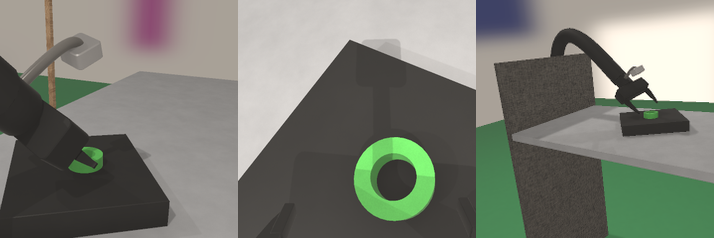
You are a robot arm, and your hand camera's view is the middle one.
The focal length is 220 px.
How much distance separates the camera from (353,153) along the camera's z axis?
0.185 metres

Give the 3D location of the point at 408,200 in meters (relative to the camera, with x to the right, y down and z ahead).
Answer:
(0.033, 0.053, 0.139)

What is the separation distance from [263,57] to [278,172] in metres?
0.198

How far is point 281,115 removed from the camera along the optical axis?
0.918 ft

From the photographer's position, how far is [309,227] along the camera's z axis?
173mm

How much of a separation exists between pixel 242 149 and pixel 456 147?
23.9 centimetres

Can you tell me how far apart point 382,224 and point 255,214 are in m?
0.107

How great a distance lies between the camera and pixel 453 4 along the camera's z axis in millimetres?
266

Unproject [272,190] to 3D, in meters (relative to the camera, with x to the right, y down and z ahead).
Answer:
(-0.071, 0.060, 0.197)

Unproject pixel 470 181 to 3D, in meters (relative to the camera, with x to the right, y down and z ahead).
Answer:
(0.080, 0.044, 0.148)

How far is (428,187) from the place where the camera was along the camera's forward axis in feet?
0.453

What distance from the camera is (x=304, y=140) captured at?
8.12 inches

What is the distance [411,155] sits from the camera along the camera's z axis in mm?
150

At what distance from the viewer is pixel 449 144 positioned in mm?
163

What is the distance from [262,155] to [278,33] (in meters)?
0.209

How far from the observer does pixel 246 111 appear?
0.301 metres
